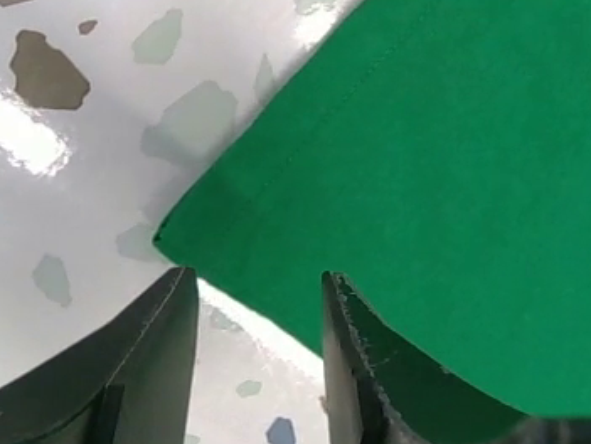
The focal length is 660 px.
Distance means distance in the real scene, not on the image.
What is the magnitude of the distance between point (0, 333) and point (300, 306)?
86 millimetres

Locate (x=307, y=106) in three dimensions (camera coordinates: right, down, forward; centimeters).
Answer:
(0.3, -3.2, 18.2)

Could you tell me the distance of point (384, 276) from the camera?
20.1 cm

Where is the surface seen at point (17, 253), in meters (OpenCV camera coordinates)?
(-0.076, 0.008, 0.181)

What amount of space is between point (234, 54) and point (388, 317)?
0.302ft

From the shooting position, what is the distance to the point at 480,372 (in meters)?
0.217

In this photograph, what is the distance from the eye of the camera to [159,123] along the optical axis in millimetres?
177

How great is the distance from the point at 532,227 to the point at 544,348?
4.3 centimetres

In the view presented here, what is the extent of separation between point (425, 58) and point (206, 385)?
117mm

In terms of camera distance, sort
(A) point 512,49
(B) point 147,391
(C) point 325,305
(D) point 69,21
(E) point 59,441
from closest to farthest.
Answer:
(E) point 59,441, (B) point 147,391, (C) point 325,305, (D) point 69,21, (A) point 512,49

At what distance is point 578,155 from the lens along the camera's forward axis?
20.0 cm

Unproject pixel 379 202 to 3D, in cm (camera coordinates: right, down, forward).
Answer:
(2.5, -0.6, 19.3)

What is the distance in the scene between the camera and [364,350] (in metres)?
0.097

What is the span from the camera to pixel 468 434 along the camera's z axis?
6.7 centimetres

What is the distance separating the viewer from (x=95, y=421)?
0.240 feet

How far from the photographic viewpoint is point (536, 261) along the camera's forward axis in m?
0.208

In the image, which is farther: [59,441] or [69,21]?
[69,21]

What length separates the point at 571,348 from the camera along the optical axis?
8.69 inches

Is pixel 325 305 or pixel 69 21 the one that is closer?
pixel 325 305

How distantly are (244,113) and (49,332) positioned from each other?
8.4 cm

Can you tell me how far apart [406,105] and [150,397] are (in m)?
0.120

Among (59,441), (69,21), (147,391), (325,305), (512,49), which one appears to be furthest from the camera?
(512,49)

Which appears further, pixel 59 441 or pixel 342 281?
pixel 342 281
